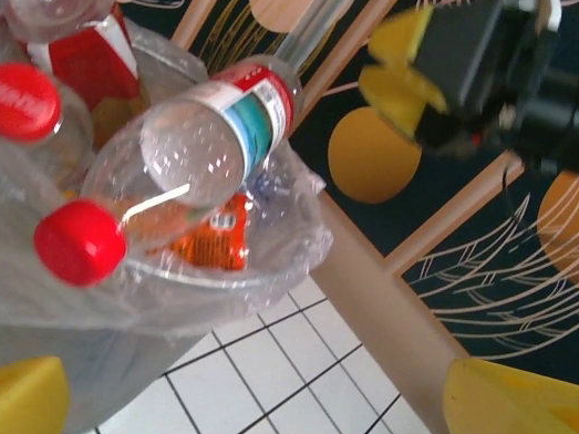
the bottle seen at (181, 158) observed depth:
0.216 m.
the bottle seen at (181, 158)_width:
0.061 m.
